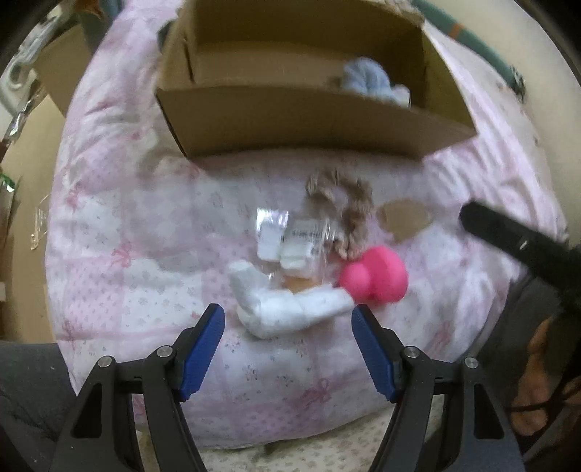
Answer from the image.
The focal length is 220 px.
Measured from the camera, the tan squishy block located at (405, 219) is 18.9 cm away.
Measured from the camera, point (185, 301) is 13.6 cm away.
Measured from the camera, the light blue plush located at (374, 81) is 18.4 cm away.
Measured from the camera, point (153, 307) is 13.0 cm away.
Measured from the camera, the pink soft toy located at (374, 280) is 14.4 cm away.
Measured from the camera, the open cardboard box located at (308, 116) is 13.2 cm away.
